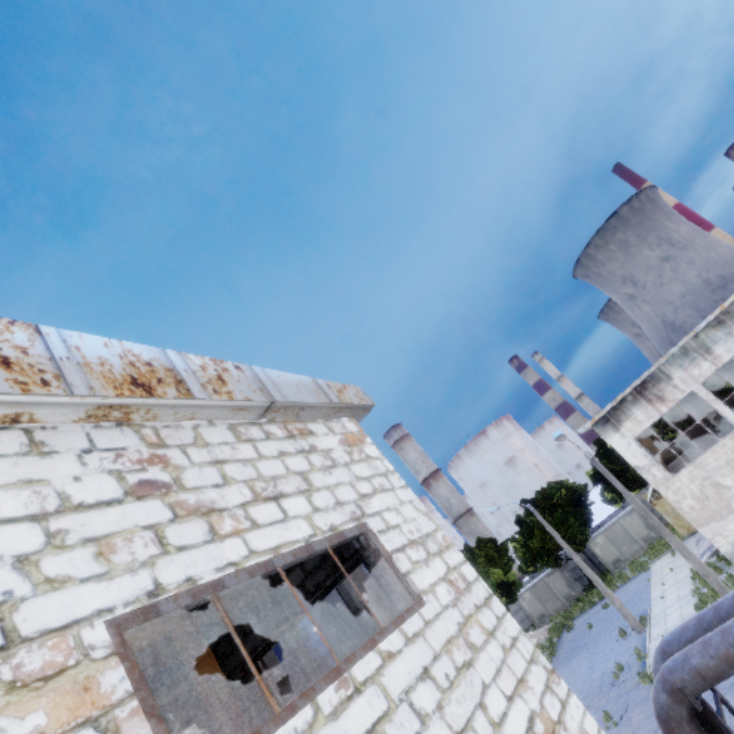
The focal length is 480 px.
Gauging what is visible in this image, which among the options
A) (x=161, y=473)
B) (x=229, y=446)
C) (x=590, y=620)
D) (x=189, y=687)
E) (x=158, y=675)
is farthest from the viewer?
(x=590, y=620)

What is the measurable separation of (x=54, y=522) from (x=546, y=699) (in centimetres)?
493

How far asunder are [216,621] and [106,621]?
19.0 ft

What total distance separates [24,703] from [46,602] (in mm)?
514

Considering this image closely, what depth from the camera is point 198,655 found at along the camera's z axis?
7499mm

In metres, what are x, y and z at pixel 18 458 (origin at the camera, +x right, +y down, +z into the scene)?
(-2.28, 0.62, 3.16)

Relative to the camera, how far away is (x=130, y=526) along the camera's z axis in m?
3.27

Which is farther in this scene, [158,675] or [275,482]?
[158,675]

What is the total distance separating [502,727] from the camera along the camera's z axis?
13.1ft

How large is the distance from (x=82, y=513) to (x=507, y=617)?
15.5 feet

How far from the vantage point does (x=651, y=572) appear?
33123mm

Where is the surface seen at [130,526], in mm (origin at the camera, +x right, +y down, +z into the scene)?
(-1638, 1125, 3270)

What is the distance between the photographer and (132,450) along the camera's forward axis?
12.5ft

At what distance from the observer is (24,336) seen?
3.63 metres

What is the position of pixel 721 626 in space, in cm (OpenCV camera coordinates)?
(551, 406, 689)

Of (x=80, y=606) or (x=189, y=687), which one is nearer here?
(x=80, y=606)

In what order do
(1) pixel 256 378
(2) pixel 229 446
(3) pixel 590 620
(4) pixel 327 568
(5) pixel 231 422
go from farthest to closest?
(3) pixel 590 620
(4) pixel 327 568
(1) pixel 256 378
(5) pixel 231 422
(2) pixel 229 446

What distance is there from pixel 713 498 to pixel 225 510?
26.2 metres

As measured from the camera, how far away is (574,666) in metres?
27.8

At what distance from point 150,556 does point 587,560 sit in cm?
5113

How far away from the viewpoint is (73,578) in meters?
2.77

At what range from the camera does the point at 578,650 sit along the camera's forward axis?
98.1 ft

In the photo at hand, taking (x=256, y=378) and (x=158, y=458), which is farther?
(x=256, y=378)
